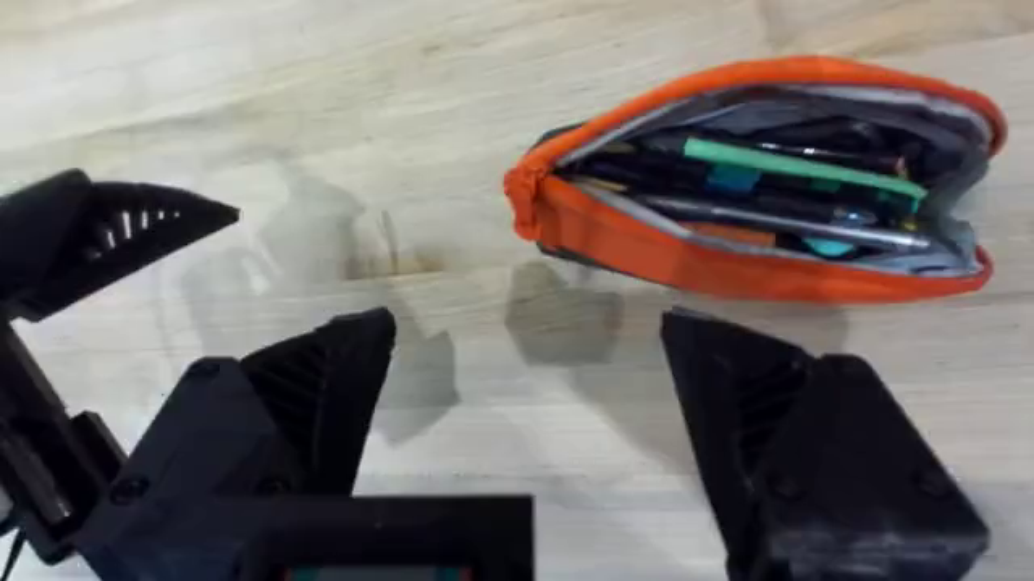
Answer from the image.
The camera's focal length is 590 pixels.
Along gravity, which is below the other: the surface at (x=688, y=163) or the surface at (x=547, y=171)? the surface at (x=688, y=163)
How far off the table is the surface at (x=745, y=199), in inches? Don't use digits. two inches
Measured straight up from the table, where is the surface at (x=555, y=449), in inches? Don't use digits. zero inches
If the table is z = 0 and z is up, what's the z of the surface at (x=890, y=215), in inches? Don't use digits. two inches
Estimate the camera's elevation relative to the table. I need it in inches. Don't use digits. fourteen inches
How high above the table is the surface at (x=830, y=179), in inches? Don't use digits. two inches
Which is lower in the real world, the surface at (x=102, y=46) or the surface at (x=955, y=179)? the surface at (x=102, y=46)
